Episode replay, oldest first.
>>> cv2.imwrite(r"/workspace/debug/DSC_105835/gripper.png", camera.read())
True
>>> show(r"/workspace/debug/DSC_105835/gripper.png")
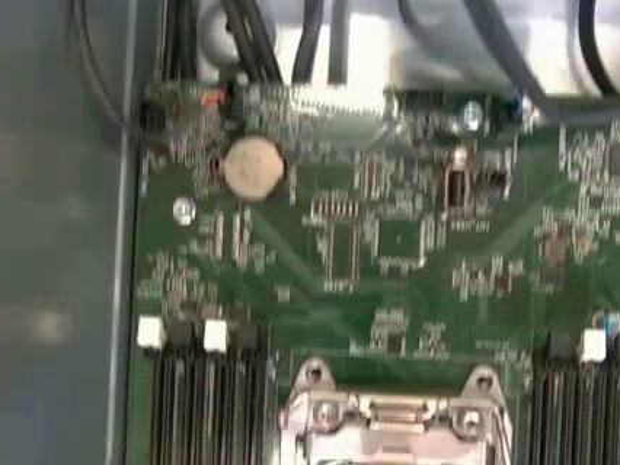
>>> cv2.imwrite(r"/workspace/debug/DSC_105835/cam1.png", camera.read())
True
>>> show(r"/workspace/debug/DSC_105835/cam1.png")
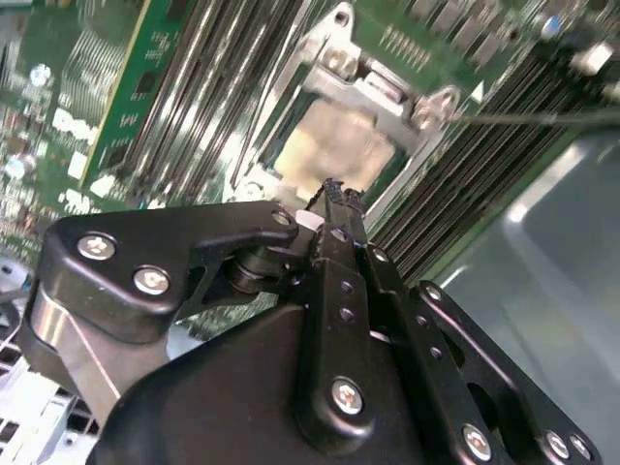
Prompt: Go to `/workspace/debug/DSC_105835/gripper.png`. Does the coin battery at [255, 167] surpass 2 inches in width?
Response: no

